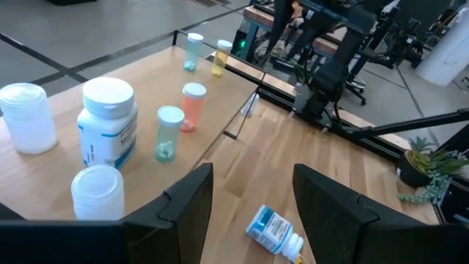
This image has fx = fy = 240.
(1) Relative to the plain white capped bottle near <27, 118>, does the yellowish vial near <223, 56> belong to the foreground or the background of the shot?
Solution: the background
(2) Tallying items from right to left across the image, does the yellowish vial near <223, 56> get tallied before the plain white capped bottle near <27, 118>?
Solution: yes
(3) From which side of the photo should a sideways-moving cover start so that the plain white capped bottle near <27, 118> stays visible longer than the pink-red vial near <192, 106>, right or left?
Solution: right
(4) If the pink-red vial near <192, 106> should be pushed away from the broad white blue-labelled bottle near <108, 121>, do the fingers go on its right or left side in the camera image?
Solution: left
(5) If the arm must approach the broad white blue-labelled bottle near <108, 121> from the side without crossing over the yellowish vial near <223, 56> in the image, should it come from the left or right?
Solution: left
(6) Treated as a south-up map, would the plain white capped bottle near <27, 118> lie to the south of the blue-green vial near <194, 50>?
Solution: no
